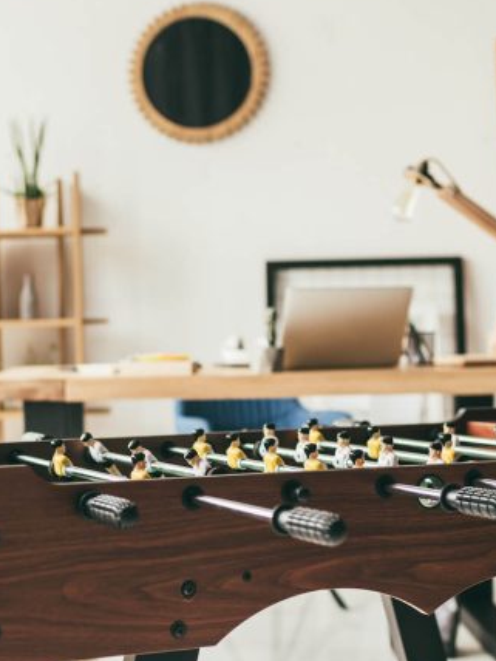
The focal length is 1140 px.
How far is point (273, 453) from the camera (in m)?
1.64
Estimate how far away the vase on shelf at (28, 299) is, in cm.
488.5
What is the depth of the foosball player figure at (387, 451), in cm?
166.5
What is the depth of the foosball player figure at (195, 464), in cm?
178.8
